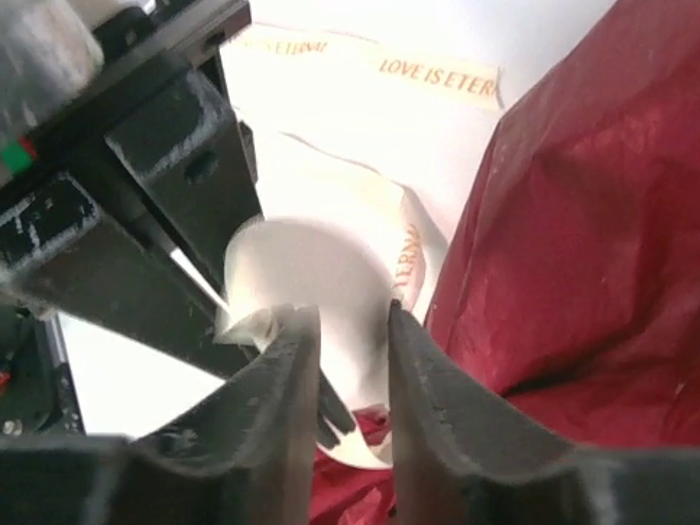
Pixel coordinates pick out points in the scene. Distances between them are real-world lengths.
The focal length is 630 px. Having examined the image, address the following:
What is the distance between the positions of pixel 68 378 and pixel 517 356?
36.1 cm

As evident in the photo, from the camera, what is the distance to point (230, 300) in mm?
143

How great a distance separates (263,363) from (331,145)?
303mm

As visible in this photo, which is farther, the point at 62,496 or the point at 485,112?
the point at 485,112

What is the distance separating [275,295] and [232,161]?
31mm

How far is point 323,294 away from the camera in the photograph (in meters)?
0.135

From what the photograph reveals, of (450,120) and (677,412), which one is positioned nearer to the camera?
(677,412)

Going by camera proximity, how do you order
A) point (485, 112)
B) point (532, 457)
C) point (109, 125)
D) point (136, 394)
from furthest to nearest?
point (136, 394), point (485, 112), point (109, 125), point (532, 457)

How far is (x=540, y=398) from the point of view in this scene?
0.217 m

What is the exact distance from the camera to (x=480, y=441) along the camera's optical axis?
0.249 feet

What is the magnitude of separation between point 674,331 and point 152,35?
0.171 meters

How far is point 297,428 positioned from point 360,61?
364mm

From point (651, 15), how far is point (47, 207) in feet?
0.663

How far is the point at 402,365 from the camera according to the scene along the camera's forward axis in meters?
0.110

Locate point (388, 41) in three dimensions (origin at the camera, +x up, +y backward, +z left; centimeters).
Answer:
(14.4, -40.3, -2.5)

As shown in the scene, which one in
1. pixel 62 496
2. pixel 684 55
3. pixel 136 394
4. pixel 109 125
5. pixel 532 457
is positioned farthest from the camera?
pixel 136 394

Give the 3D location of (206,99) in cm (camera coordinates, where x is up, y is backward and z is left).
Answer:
(3.0, -11.4, 2.6)

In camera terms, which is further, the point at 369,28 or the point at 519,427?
the point at 369,28

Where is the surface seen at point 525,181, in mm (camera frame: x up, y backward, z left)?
(28, -212, -60)

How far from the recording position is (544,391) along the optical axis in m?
0.218

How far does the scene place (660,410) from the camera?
0.641 feet

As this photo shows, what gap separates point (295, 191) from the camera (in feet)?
1.308

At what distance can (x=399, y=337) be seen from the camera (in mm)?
124
